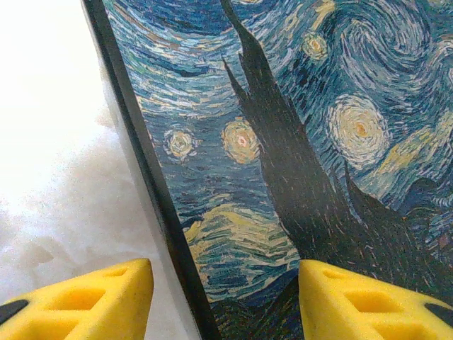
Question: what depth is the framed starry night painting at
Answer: about 9.8 centimeters

